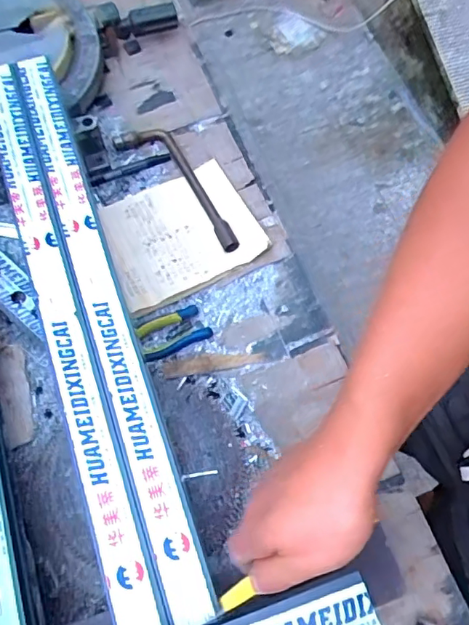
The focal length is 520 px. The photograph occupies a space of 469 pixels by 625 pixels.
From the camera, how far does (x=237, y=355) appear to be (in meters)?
0.69

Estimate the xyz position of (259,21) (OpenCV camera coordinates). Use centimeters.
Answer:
(9.6, -113.3, 207.7)

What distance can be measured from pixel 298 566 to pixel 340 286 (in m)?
1.24

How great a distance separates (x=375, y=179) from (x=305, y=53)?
630mm

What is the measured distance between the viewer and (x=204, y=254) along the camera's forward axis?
2.406 ft

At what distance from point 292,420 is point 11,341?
0.40 metres

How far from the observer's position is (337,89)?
1.88 m

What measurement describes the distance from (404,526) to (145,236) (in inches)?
19.95

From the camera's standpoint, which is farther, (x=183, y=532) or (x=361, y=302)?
(x=361, y=302)

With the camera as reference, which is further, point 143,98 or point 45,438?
point 143,98

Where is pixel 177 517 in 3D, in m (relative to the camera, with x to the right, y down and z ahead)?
(-0.052, 0.185, 0.458)

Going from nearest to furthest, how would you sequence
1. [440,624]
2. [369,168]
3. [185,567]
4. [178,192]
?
[185,567], [440,624], [178,192], [369,168]

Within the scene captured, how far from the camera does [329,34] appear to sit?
6.588 feet

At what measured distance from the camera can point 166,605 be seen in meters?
0.43

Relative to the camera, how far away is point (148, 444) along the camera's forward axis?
1.589ft

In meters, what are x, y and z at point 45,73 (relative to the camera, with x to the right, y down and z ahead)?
(-0.244, -0.308, 0.682)

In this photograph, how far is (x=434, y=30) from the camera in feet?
5.56

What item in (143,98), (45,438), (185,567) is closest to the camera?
(185,567)

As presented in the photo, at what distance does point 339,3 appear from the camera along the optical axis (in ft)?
6.88

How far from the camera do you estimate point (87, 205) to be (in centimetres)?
58.8

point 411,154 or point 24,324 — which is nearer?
point 24,324

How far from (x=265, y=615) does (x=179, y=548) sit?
0.318ft

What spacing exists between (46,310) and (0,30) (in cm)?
56.0
